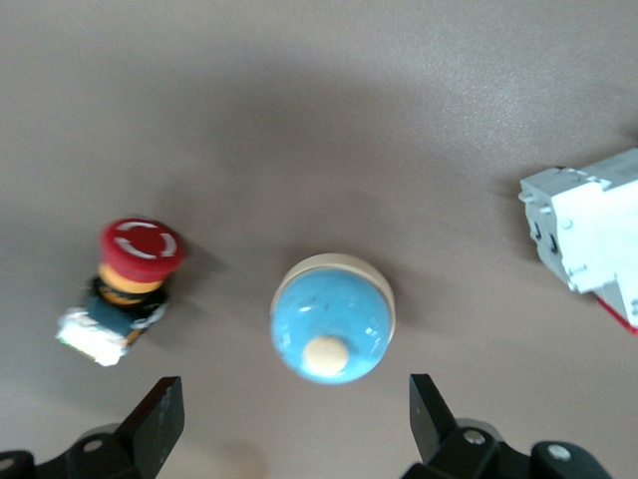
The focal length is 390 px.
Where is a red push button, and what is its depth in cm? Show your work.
Position in the image: (143, 249)
Edges: (103, 250), (182, 250)
Span in the image = 182 - 103 = 79 px
Real span ≈ 3.7 cm
Distance from the camera = focal length × real span / span in the image = 390 × 3.7 / 79 = 18.3 cm
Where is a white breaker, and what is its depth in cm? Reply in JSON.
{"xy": [581, 212], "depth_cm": 14.3}
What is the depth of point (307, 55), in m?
0.169
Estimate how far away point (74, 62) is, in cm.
18.3
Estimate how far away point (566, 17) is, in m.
0.151
